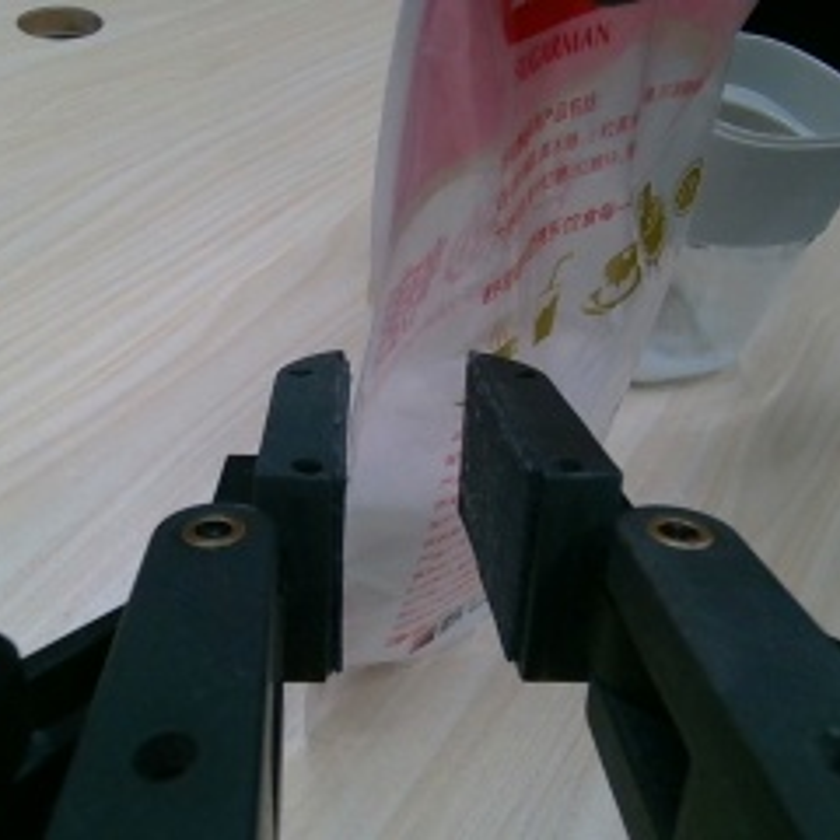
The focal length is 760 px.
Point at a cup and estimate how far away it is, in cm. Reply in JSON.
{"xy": [785, 201], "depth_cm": 22.9}
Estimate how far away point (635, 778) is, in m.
0.070
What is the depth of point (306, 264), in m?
0.321
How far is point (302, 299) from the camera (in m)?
0.305
